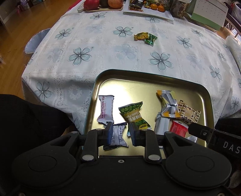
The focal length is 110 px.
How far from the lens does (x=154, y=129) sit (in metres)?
0.242

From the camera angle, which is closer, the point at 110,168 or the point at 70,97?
the point at 110,168

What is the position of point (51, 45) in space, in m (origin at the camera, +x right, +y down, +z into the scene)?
(-0.278, -0.207, 0.345)

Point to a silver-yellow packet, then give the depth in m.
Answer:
(168,103), 0.241 m

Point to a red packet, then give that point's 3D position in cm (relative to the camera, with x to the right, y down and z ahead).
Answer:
(178, 128), at (13.3, 7.0, 23.3)

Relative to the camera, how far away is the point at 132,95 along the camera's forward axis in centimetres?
27.2

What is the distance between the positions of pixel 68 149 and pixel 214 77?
1.561ft

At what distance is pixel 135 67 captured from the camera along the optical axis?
1.015 feet

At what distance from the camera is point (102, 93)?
27.1cm

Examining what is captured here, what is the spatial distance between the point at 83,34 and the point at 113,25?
127mm

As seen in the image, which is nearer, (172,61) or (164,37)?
(172,61)

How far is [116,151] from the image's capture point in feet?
0.741

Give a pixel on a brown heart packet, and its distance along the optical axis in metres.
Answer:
[188, 113], 0.238 metres

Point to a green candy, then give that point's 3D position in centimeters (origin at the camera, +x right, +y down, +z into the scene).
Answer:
(150,39), at (9.9, -20.2, 33.9)

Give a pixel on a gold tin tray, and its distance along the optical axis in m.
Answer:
(135, 87), 0.279 m

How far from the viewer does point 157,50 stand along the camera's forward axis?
33.8cm

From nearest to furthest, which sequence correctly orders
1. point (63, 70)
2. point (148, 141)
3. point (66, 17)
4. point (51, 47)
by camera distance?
point (148, 141)
point (63, 70)
point (51, 47)
point (66, 17)

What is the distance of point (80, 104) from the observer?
0.313 m

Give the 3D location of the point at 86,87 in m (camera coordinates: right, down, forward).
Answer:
(-0.101, -0.031, 0.310)

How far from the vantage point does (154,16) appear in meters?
0.420

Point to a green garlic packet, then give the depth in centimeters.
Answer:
(133, 116), 22.7 centimeters

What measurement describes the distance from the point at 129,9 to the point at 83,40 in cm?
30.9

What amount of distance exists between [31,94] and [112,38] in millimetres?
368
